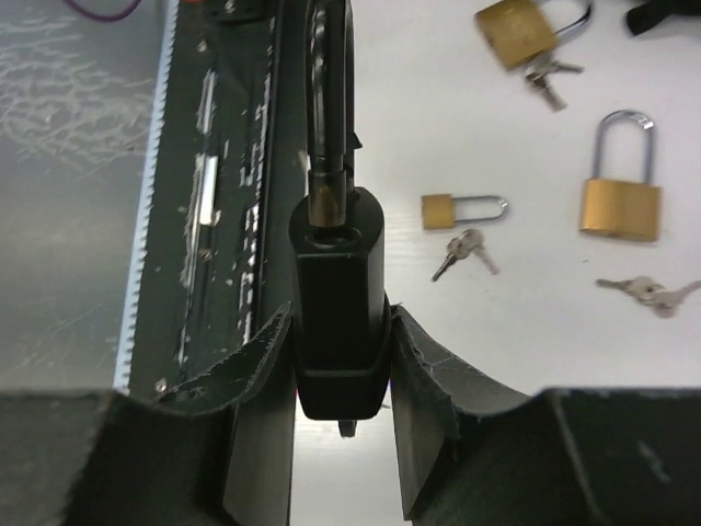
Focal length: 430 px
camera range to point (498, 88) (millimetres): 396
distance from point (67, 71) to point (462, 169) (millimetres): 453
point (174, 118) camera range (millimetres): 440
range to point (423, 229) (millimetres): 378
point (252, 59)/point (462, 169) farther from lens: point (252, 59)
